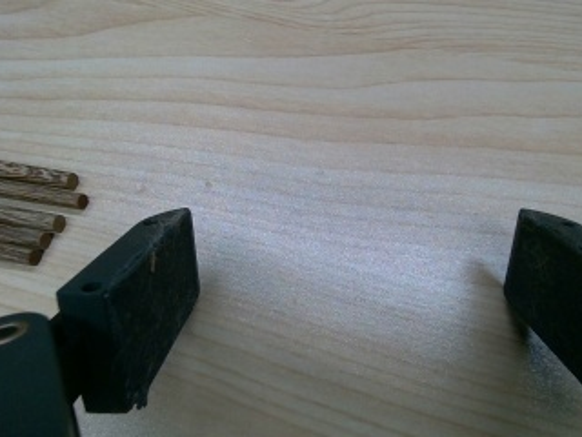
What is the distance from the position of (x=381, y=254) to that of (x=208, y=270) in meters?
0.045

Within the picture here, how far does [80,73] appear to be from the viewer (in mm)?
140

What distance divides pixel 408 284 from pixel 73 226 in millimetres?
91

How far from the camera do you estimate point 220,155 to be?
121 mm

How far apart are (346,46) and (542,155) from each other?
7.5 centimetres

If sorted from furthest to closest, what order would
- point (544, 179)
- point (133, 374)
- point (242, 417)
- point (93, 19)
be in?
1. point (93, 19)
2. point (544, 179)
3. point (242, 417)
4. point (133, 374)

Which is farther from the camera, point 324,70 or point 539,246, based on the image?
point 324,70

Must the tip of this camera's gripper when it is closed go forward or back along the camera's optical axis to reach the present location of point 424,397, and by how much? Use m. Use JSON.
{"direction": "back", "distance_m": 0.024}

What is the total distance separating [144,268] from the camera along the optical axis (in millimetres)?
69

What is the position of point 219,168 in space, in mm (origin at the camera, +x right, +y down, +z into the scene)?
(-21, -15, 119)

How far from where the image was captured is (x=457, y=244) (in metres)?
0.103

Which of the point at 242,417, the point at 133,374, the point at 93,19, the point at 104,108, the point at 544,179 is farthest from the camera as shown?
the point at 93,19

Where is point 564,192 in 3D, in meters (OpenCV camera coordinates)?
(0.080, -0.008, 0.109)

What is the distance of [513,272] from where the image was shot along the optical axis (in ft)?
0.275

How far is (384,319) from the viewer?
0.096 metres

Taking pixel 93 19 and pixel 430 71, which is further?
pixel 93 19

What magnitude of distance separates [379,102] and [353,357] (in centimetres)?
8.0

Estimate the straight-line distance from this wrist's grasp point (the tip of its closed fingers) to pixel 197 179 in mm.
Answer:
48

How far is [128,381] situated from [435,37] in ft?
0.469

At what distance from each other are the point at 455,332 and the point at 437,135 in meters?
0.060

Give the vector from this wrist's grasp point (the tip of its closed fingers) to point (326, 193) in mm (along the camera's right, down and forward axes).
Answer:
(-7, -13, 1)

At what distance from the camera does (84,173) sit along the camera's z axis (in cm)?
12.0

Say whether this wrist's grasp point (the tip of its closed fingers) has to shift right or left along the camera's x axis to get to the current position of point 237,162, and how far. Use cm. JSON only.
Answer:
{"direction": "left", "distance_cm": 3.3}

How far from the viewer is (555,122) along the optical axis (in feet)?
0.395

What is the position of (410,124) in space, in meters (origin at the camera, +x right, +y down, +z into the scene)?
(0.038, -0.030, 0.123)

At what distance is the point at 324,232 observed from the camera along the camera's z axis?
0.352ft

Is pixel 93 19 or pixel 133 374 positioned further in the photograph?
pixel 93 19
